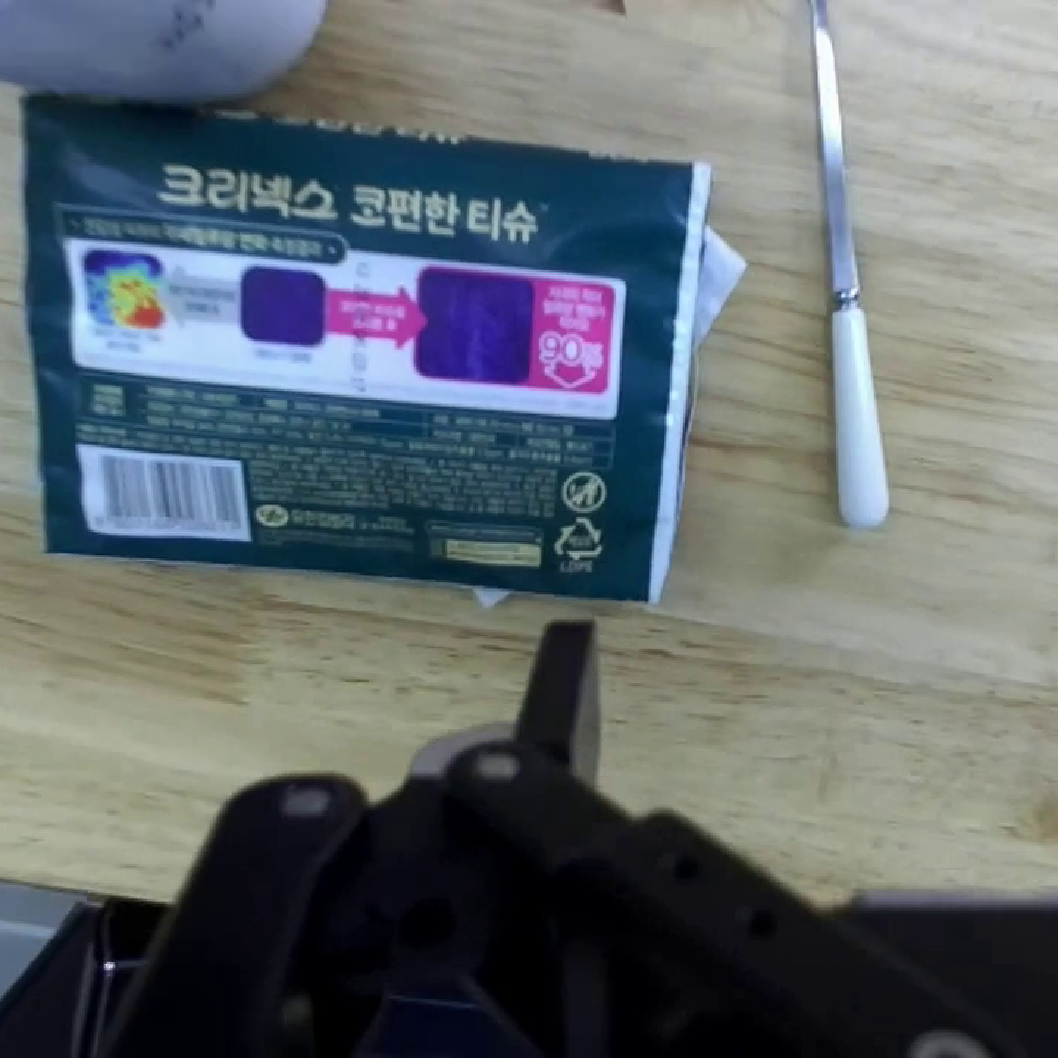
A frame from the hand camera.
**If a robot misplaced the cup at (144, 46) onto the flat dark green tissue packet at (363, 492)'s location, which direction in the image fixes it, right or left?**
left

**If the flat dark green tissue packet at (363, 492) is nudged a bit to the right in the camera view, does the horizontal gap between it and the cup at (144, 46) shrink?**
no

